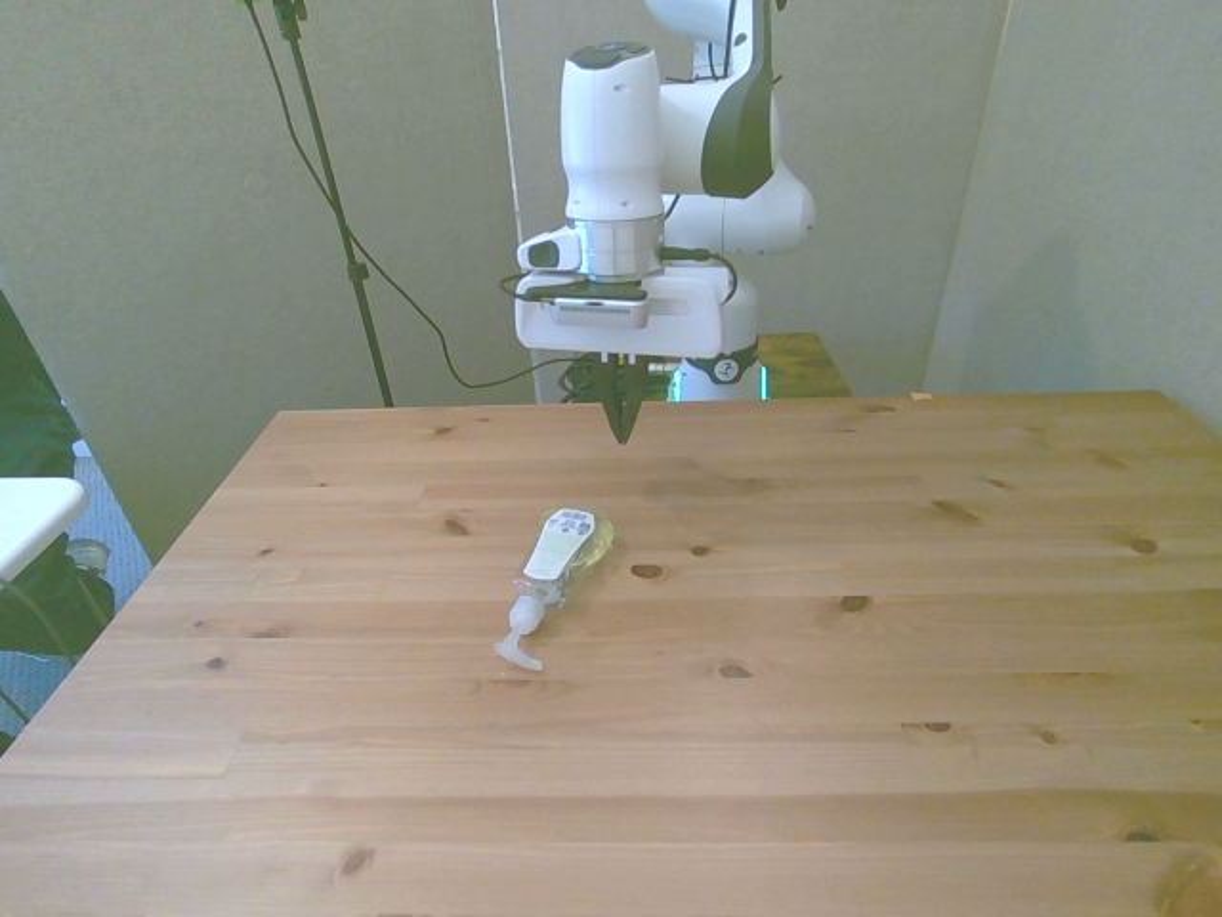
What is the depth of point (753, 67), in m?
0.664
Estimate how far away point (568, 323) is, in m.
0.699
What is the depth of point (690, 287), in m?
0.649
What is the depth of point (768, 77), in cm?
66.0
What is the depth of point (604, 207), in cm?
61.6
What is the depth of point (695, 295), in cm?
65.0
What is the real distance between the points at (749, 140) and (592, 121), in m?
0.140
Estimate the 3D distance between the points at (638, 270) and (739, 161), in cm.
12.7
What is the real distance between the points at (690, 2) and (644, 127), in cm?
24.8
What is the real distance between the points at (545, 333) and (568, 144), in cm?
17.2
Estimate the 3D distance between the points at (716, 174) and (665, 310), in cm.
12.5
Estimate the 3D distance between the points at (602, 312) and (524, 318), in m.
0.078
